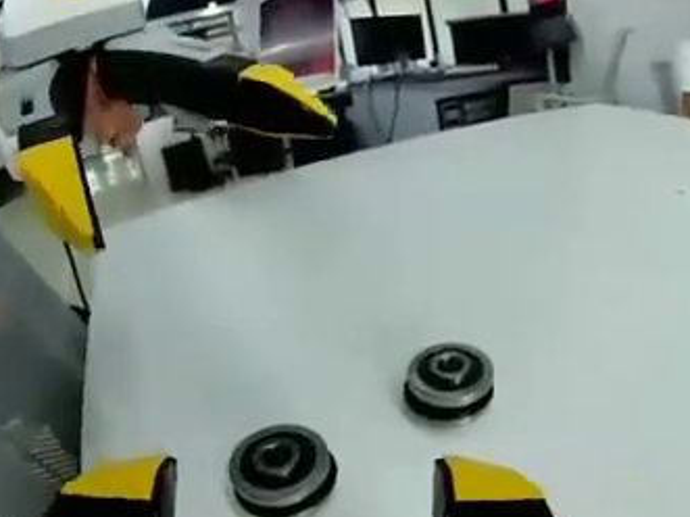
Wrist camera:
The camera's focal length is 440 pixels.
<question>Along the camera's optical axis, how much farther is the point at (x=620, y=61) than the point at (x=105, y=459)?
Options: 1422 mm | 2086 mm</question>
<answer>1422 mm</answer>
<question>Give me the depth of the point at (x=92, y=397).
Options: 140 mm | 233 mm</question>
<answer>233 mm</answer>
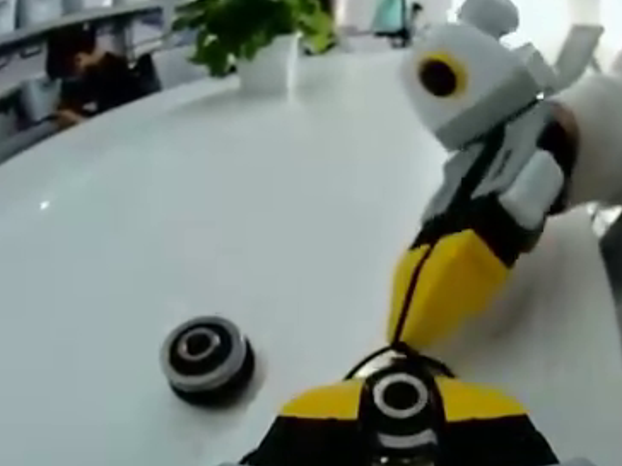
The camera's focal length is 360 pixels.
<question>Give me the depth of the point at (x=243, y=442).
Options: 42 mm | 128 mm | 73 mm | 225 mm</question>
<answer>128 mm</answer>
